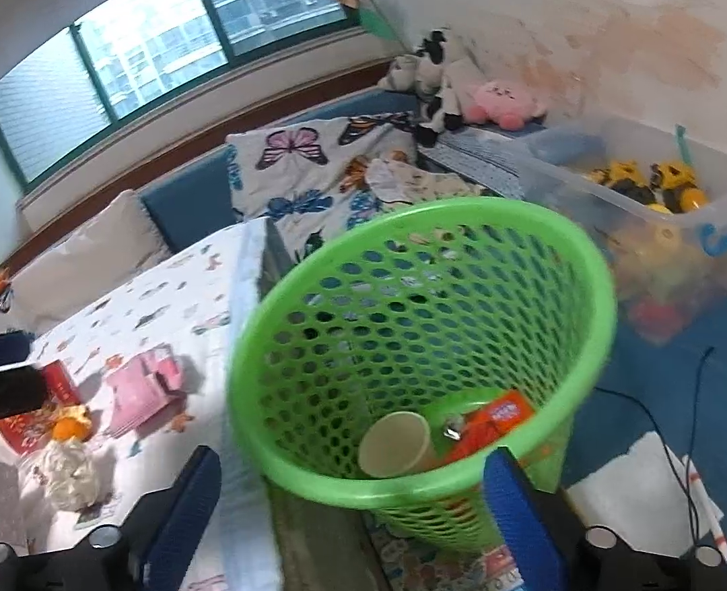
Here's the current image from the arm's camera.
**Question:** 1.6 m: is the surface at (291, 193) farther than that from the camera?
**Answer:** No.

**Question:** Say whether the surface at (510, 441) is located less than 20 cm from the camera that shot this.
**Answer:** Yes.

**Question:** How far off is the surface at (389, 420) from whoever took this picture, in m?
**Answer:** 0.406 m.

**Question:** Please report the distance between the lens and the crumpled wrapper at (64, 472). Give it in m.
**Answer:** 0.237 m.

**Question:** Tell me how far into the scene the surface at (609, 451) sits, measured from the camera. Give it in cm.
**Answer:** 44.4 cm.

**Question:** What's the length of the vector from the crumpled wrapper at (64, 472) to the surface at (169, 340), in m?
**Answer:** 0.203 m.

